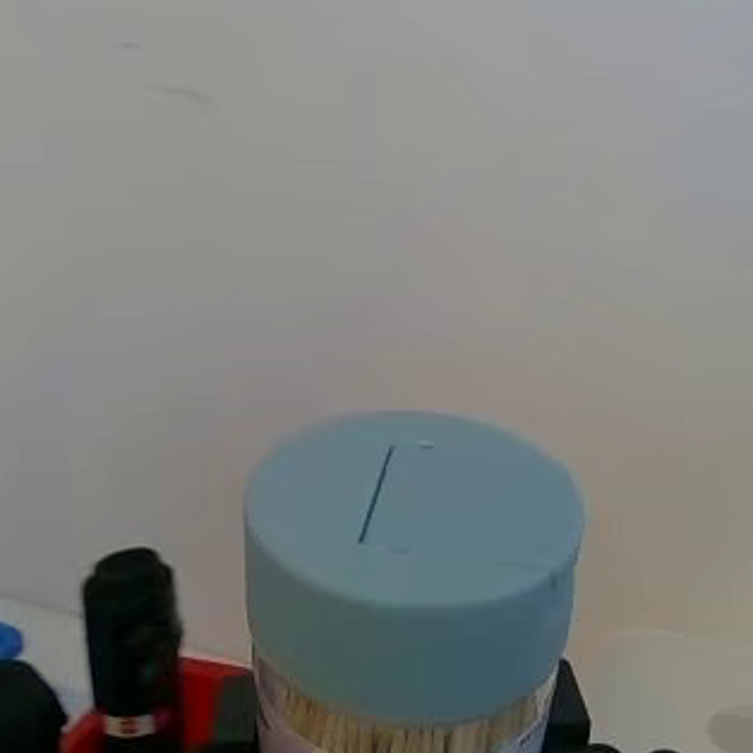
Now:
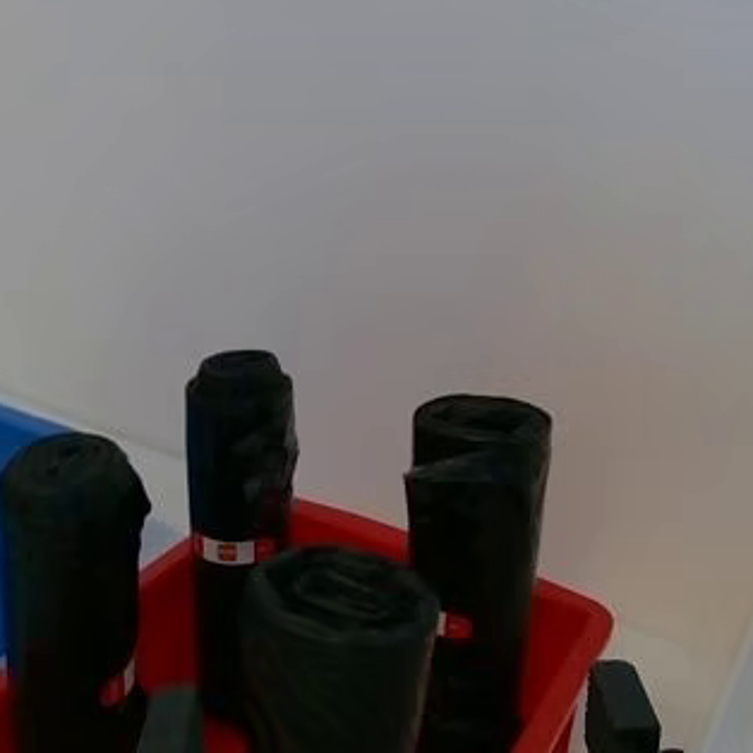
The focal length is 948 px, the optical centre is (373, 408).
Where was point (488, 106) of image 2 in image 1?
[319, 300]
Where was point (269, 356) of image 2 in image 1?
[151, 551]
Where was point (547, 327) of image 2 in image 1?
hidden
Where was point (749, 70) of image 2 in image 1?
[527, 272]
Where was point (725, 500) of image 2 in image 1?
hidden
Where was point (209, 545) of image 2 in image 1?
[112, 722]
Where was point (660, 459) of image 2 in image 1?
hidden
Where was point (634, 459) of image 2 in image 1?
hidden
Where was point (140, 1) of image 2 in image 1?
out of view
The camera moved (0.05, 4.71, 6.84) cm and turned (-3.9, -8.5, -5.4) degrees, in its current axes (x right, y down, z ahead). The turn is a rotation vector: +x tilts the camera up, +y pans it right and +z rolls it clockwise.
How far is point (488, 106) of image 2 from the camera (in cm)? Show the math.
Match in image 1: (319, 300)
Lens distortion: small
Without the rotation = (319, 300) rotated by (3.9, 8.5, 5.4) degrees = (474, 236)
Disparity in y = 236 − 106 = 130 px
Pixels from centre = 236 − 408 = -172 px
Depth = (focal length × move down − pixels from centre × move ahead) / disparity = (948 × 4.71 − (-172) × 6.84) / 130 = (4465.08 − (-1176.48)) / 130 = 5641.56 / 130 = 43.4 cm
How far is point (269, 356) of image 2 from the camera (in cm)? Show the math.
Match in image 1: (151, 551)
Lens distortion: small
Without the rotation = (151, 551) rotated by (3.9, 8.5, 5.4) degrees = (287, 469)
Disparity in y = 469 − 356 = 113 px
Pixels from centre = 469 − 408 = 61 px
Depth = (focal length × move down − pixels from centre × move ahead) / disparity = (948 × 4.71 − 61 × 6.84) / 113 = (4465.08 − 417.24) / 113 = 4047.84 / 113 = 35.8 cm
